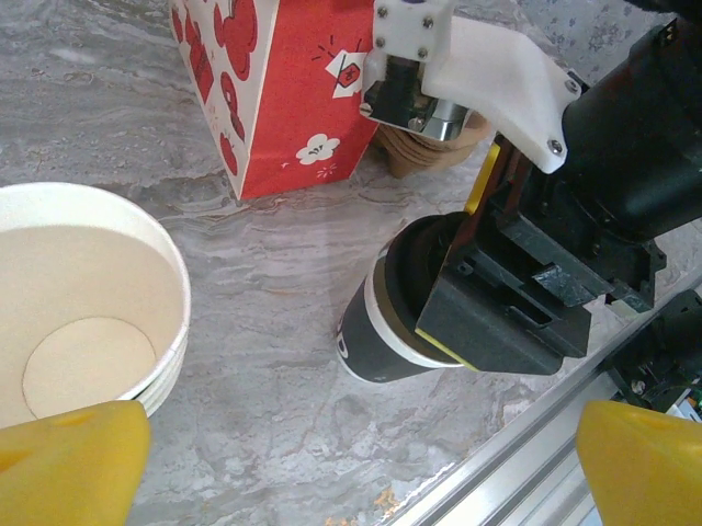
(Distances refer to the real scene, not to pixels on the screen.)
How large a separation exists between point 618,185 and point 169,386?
17.8cm

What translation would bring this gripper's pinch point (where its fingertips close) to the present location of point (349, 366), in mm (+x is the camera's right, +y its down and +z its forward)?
(-6, 40, 221)

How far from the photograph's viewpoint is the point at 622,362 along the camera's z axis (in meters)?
0.42

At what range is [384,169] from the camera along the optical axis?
1.430 feet

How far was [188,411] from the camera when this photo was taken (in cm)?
27.9

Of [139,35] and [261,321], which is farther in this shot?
[139,35]

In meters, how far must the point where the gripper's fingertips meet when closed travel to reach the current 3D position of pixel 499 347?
0.09

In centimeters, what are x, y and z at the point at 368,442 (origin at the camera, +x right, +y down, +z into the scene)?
(0.8, 12.9, 31.1)

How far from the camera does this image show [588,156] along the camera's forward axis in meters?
0.14

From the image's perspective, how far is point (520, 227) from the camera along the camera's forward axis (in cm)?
13.2

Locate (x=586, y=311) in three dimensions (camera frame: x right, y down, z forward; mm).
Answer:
(88, 18, 164)

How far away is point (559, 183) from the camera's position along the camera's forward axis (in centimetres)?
14.7

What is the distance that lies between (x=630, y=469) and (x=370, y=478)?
0.26 metres

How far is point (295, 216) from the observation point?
0.37 metres

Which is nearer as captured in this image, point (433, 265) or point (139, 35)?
point (433, 265)

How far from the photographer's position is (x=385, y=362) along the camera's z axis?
10.34 inches

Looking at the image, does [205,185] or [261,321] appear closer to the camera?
[261,321]

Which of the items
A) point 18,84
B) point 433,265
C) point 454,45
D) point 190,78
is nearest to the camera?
point 454,45

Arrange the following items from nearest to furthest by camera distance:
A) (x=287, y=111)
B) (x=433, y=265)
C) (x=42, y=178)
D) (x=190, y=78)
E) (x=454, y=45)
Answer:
(x=454, y=45), (x=433, y=265), (x=287, y=111), (x=42, y=178), (x=190, y=78)

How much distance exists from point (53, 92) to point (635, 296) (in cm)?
42.4

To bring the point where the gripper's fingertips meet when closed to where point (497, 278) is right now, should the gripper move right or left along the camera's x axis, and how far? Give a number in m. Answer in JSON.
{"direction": "right", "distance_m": 0.049}

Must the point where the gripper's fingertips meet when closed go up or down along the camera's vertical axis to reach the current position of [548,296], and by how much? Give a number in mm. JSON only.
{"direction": "up", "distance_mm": 24}

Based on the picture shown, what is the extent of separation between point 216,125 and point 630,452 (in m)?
0.37

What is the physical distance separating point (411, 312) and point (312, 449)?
14.0 centimetres

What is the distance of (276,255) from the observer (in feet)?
1.15

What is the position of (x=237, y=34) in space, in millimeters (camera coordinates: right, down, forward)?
(-74, -143, 266)

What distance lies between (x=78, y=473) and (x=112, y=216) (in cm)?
11.5
